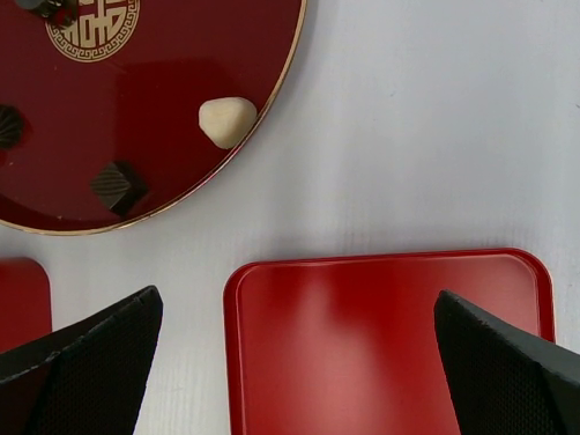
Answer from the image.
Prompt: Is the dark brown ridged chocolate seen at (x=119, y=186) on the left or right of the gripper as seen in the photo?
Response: left

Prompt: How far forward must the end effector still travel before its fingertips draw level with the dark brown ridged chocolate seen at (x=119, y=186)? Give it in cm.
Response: about 12.3 cm

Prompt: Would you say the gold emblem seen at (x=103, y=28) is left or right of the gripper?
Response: left

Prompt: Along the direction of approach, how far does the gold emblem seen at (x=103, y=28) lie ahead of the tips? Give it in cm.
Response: about 21.6 cm

